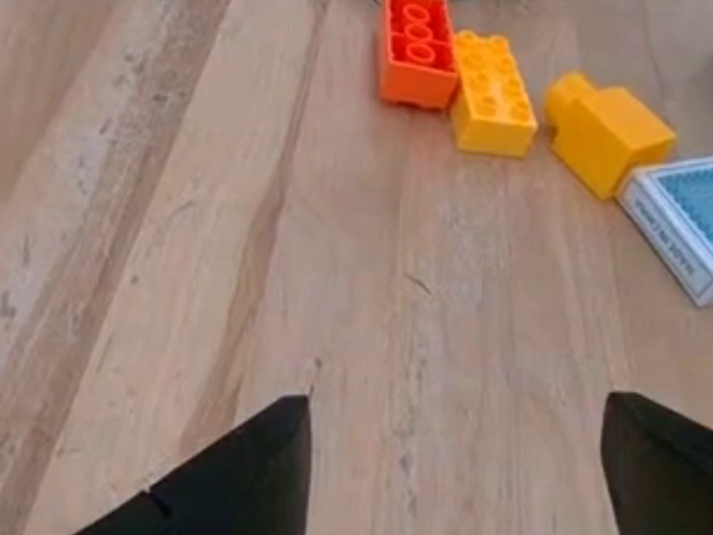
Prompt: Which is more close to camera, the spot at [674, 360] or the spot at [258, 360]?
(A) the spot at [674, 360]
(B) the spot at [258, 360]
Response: B

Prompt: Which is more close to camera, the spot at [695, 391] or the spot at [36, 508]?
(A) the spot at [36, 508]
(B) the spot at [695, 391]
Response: A

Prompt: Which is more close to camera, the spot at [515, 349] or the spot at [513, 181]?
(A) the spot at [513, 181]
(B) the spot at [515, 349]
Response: B

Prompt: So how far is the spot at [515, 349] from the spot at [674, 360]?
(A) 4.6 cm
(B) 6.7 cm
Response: B

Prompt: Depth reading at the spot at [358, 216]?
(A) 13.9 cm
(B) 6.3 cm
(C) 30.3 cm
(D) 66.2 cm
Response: C

